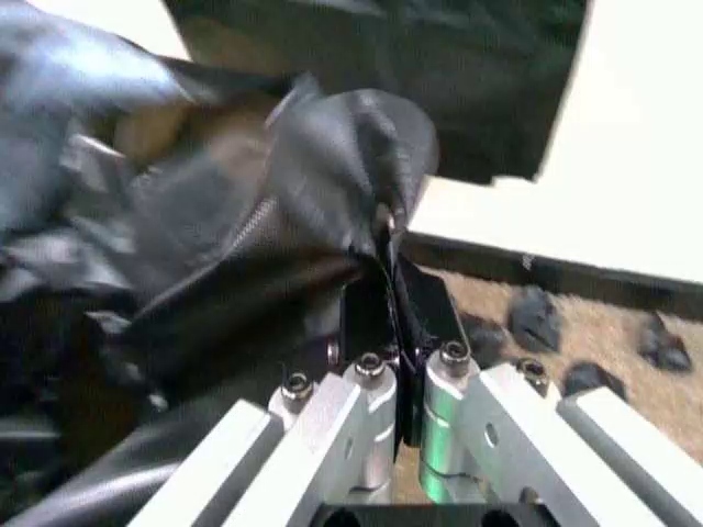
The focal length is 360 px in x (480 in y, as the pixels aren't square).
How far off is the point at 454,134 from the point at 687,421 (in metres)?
0.383

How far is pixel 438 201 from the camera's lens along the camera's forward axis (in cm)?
43.6

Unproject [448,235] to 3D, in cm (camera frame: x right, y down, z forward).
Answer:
(13.2, -3.1, 46.7)

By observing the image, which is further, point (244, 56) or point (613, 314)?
point (613, 314)

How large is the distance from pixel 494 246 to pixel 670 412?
235mm

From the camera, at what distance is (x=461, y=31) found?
0.713ft

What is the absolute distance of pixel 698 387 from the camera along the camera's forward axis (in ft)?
1.325

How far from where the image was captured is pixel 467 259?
0.481 metres

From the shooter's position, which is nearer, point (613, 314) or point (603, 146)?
point (603, 146)

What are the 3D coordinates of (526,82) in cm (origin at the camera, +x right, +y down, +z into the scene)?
(11.2, -8.7, 22.1)

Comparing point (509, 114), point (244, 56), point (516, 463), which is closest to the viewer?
point (516, 463)

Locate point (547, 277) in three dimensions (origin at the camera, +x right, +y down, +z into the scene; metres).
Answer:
(0.257, 0.009, 0.456)

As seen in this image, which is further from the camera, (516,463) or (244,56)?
(244,56)

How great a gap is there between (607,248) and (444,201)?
0.184 meters

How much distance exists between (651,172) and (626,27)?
118 millimetres

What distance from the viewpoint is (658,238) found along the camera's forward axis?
0.365 meters

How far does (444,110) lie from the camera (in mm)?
257

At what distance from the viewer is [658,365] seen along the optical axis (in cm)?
41.9

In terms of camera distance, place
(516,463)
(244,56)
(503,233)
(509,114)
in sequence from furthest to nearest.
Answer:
1. (503,233)
2. (244,56)
3. (509,114)
4. (516,463)

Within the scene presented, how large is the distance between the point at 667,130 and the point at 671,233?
105 millimetres

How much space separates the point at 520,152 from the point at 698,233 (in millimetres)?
238

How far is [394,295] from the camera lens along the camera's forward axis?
0.116 meters

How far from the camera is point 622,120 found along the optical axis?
302 millimetres
